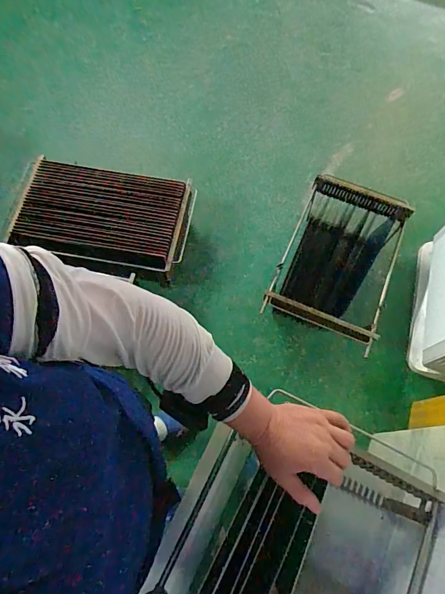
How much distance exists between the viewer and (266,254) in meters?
1.767

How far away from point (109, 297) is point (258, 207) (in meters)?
1.595

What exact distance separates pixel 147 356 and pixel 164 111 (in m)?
2.082

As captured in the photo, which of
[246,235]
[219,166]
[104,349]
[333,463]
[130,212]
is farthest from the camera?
[219,166]

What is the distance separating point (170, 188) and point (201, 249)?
12.74 inches

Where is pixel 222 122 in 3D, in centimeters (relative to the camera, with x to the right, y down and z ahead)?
(0.2, -95.0, 212.6)

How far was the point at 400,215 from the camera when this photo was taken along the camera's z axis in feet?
5.242

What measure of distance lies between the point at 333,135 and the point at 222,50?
89.2 centimetres

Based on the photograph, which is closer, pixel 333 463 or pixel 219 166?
pixel 333 463

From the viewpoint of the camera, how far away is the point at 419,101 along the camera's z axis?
202.0cm

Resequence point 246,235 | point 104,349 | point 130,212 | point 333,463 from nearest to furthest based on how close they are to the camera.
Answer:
point 104,349, point 333,463, point 130,212, point 246,235

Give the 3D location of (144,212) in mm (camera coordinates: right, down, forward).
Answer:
(-316, -341, 1583)

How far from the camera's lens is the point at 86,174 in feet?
5.361

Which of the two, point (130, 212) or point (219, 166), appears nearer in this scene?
point (130, 212)

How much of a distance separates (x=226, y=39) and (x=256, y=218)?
1.270 metres

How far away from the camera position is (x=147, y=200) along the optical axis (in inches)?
62.68

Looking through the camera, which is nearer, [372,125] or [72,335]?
[72,335]

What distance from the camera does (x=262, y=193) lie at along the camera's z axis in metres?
1.919

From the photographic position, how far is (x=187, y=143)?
2.079 metres

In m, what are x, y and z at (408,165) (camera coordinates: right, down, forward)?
(0.914, -0.648, 1.927)

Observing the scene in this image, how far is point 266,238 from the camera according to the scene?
5.891ft

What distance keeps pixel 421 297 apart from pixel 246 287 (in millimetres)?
740

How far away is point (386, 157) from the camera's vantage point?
6.402ft
